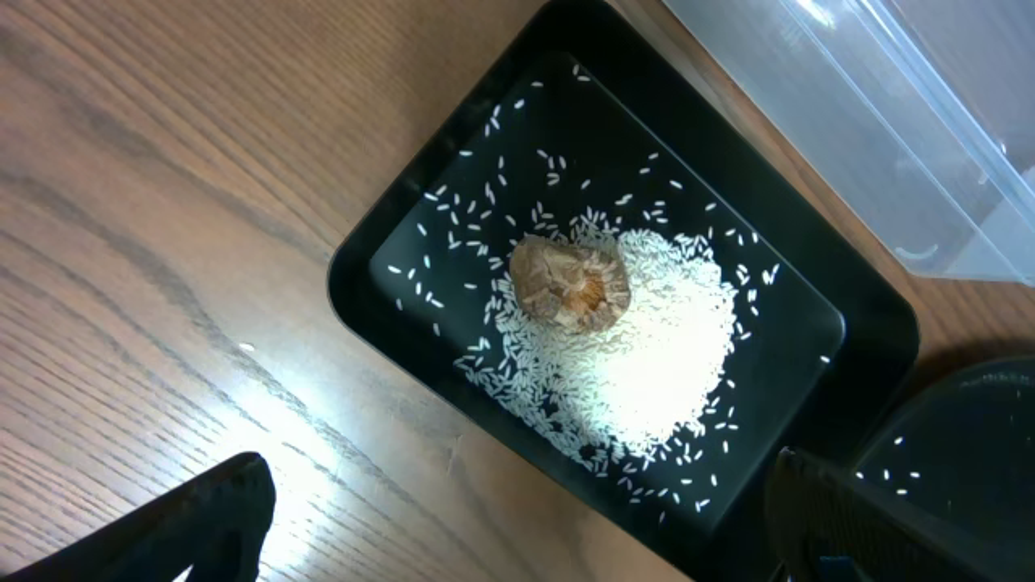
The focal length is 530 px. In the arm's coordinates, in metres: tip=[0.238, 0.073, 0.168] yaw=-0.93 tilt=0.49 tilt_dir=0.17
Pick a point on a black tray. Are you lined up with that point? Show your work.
Black tray: pixel (605, 118)
Where the gripper would land: (436, 350)
Gap right in the picture ≈ 0.089 m
Gap up in the picture ≈ 0.123 m
Picture right, in the arm's axes = (cos(yaw), sin(yaw)) = (cos(-0.93), sin(-0.93)) = (0.598, -0.802)
Picture up, in the arm's axes = (-sin(yaw), cos(yaw)) = (0.802, 0.598)
Move = gap right × picture right + gap up × picture up = 0.089 × (0.598, -0.802) + 0.123 × (0.802, 0.598) = (0.152, 0.002) m
Goal = tip + move = (0.238, 0.073) + (0.152, 0.002) = (0.390, 0.075) m
Length of the move = √(0.152² + 0.002²) = 0.152 m
Lined up (within 0.02 m)? 0.152 ≥ 0.02, so no
